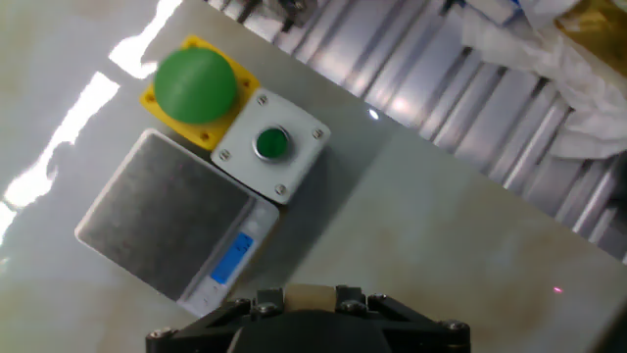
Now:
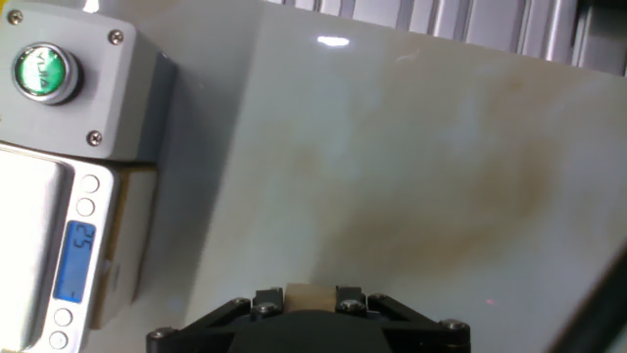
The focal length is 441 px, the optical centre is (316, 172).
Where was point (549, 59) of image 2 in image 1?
[575, 230]
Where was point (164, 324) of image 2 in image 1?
hidden
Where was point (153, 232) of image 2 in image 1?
[267, 249]
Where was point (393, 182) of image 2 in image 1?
[440, 276]
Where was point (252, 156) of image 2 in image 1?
[352, 222]
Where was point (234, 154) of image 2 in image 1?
[340, 216]
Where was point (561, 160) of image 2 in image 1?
[559, 304]
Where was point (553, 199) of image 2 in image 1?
[544, 328]
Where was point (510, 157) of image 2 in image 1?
[526, 289]
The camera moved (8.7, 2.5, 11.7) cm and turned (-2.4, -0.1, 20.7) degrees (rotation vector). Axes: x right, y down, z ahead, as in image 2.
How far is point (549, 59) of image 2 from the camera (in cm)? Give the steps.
Match in image 1: (575, 230)
Lens distortion: small
With the camera's turn undone = (575, 230) rotated by (2.4, 0.1, -20.7) degrees = (576, 116)
Parallax in y = 116 − 59 = 57 px
Pixels from centre = 116 − 172 = -56 px
Depth = (focal length × move down − pixels from centre × move ahead) / parallax = (441 × 2.5 − (-56) × 11.7) / 57 = (1102.5 − (-655.2)) / 57 = 1757.7 / 57 = 30.8 cm
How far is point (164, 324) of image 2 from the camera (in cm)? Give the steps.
Match in image 1: hidden, so can't triangulate
Depth ≈ 28.9 cm
